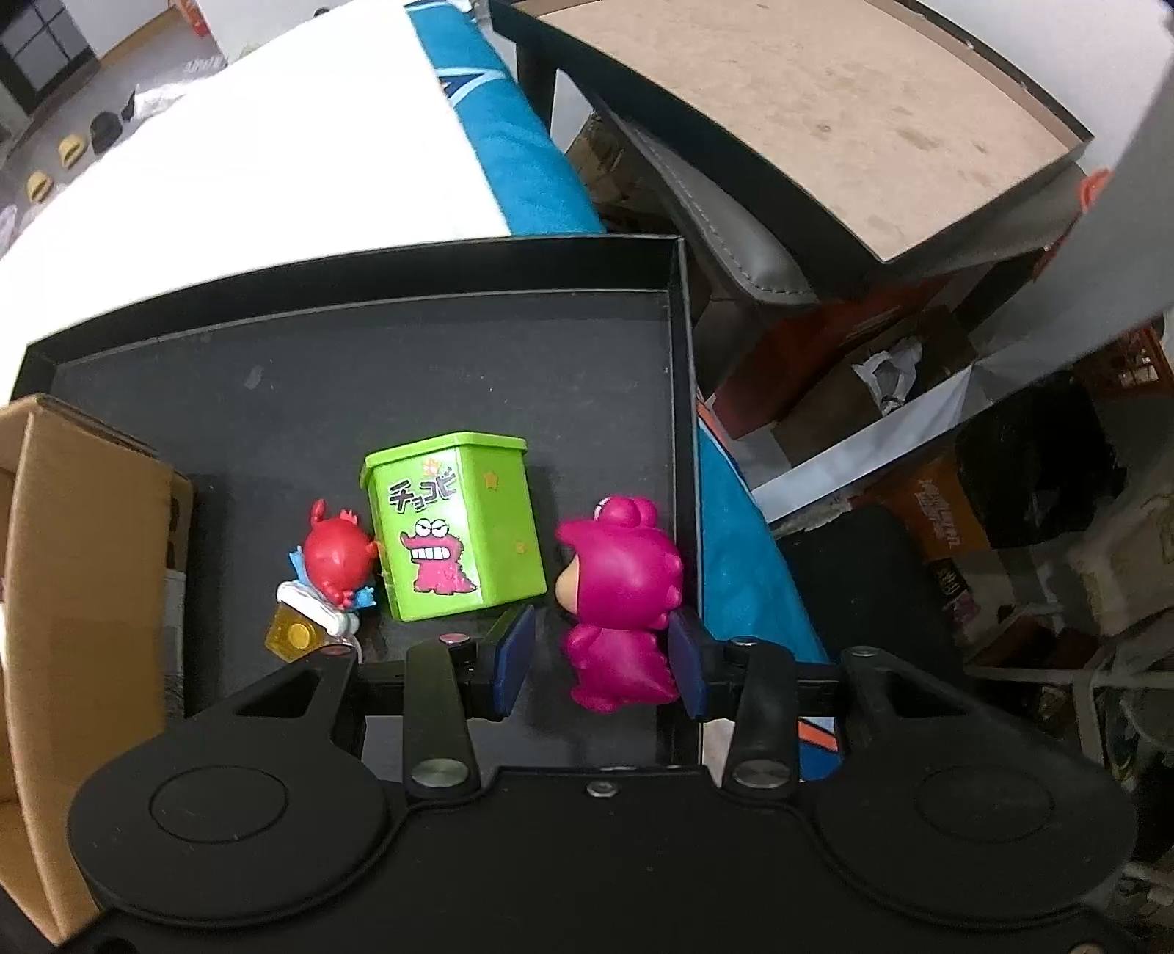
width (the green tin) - 0.049 m
